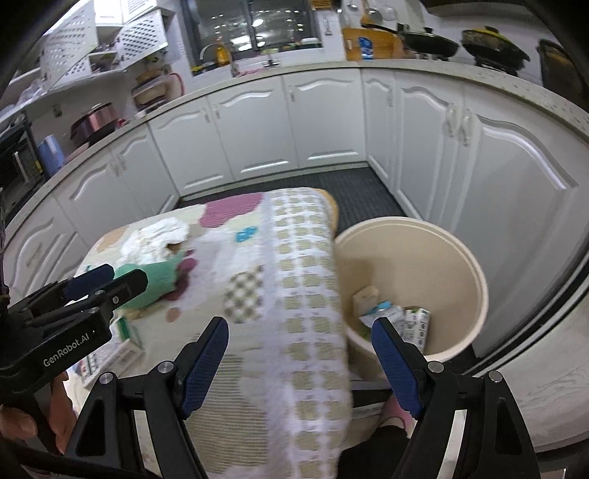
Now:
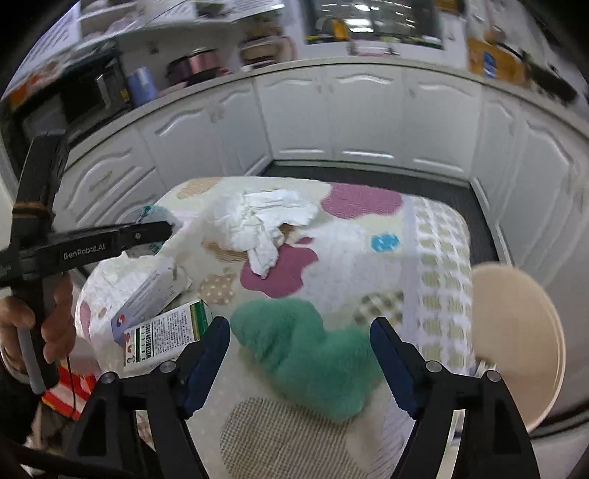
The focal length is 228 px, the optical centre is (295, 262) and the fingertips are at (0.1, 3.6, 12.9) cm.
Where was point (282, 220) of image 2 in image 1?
[166, 242]
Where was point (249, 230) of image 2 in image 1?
[148, 256]
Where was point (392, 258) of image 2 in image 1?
[252, 243]
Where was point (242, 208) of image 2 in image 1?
[139, 241]
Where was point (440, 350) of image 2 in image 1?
[297, 297]
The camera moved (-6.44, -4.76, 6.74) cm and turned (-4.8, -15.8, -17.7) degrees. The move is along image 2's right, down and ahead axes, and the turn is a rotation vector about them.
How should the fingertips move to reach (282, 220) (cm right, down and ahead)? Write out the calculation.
In image 1: (166, 242)
Lens distortion: too large to triangulate
Depth ~ 26.0 cm
Right of the camera = (x - centre x) * depth / focal length = (282 - 295) * 26.0 / 228 = -1.5 cm
Down from the camera = (y - centre y) * depth / focal length = (220 - 262) * 26.0 / 228 = -4.8 cm
Offset = (right, down, depth) - fingertips = (-1.5, -4.8, 26.0) - (0.1, 3.6, 12.9) = (-1.6, -8.4, 13.1) cm
Between the fingers? no
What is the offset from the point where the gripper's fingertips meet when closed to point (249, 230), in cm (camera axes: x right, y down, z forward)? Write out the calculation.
In image 1: (148, 256)
Lens distortion: too large to triangulate
Depth ~ 26.8 cm
Right of the camera = (x - centre x) * depth / focal length = (249 - 295) * 26.8 / 228 = -5.4 cm
Down from the camera = (y - centre y) * depth / focal length = (230 - 262) * 26.8 / 228 = -3.8 cm
Offset = (right, down, depth) - fingertips = (-5.4, -3.8, 26.8) - (0.1, 3.6, 12.9) = (-5.5, -7.4, 13.9) cm
Between the fingers? no
